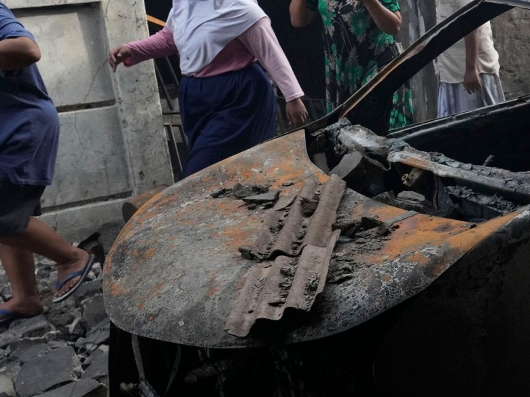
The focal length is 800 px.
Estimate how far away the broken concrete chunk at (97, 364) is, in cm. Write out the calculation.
Endpoints: (99, 346), (99, 379)
Actual span ≈ 15.1 cm
Span in the image = 379 - 346 = 33 px
Depth = focal length × actual span / span in the image = 800 × 15.1 / 33 = 366.1 cm
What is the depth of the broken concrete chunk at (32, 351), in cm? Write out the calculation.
Endpoints: (11, 355), (47, 342)
Actual span ≈ 18.4 cm
Span in the image = √((47 - 11)² + (355 - 342)²) = 38 px
Depth = focal length × actual span / span in the image = 800 × 18.4 / 38 = 387.4 cm
